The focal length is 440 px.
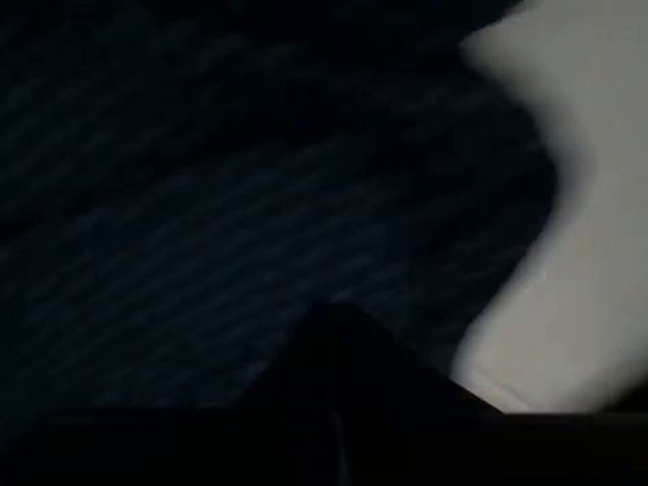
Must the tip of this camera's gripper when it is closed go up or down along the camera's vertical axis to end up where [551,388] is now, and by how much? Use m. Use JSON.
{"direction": "down", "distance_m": 0.057}

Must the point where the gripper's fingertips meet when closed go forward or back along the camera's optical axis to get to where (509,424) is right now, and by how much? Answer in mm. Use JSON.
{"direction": "back", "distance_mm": 74}

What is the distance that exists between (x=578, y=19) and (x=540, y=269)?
102 mm

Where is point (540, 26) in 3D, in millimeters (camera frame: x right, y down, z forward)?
(77, -77, 162)

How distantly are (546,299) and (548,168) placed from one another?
6.9 cm

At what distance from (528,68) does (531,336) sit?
126 mm

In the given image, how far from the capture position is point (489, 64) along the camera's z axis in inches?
6.53

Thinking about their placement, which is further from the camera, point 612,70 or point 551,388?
point 551,388

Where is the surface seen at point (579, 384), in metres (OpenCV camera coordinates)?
(0.133, 0.074, 0.238)

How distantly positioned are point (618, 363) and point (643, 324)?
0.024 meters

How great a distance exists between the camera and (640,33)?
16.7cm

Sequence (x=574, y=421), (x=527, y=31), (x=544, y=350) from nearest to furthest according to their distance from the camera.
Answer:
1. (x=574, y=421)
2. (x=527, y=31)
3. (x=544, y=350)

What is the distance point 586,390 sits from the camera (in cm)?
24.0

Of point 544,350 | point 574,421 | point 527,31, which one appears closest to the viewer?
point 574,421

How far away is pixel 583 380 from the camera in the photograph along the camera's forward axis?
9.33 inches

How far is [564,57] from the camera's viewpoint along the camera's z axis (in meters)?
0.168

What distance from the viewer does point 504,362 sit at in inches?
8.95

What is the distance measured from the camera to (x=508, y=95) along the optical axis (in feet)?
0.535

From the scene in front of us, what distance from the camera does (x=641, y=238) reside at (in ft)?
0.671

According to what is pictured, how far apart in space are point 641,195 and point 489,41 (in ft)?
0.319

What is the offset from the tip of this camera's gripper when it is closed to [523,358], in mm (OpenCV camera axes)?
(98, 39, 118)

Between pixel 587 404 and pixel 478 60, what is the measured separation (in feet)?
0.636

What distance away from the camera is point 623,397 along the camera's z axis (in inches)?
9.61

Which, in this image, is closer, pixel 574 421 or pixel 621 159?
pixel 574 421

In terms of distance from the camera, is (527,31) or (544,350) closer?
(527,31)

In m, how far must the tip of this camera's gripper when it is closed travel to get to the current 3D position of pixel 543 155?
0.117

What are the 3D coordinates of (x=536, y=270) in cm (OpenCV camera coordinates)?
(9.6, 1.3, 20.7)
